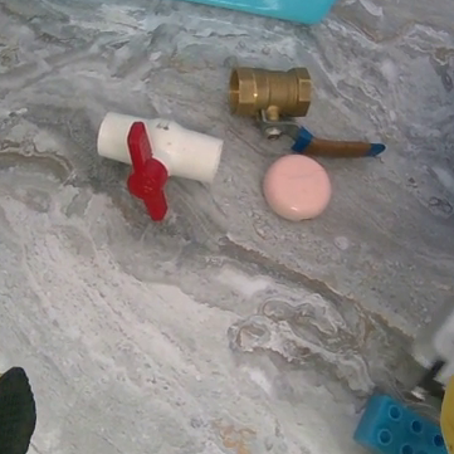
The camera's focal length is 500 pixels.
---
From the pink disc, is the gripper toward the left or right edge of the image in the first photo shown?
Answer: Left
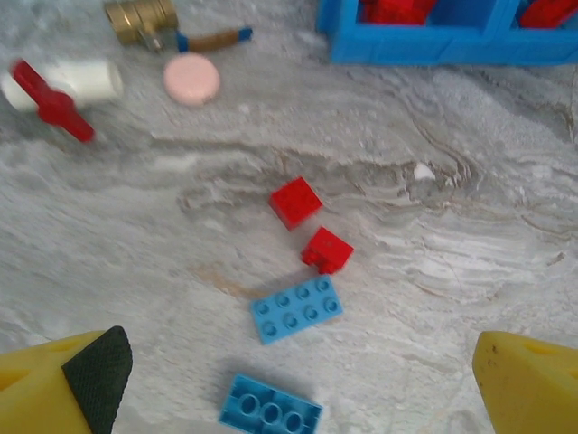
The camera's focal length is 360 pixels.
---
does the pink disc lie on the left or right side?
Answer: Left
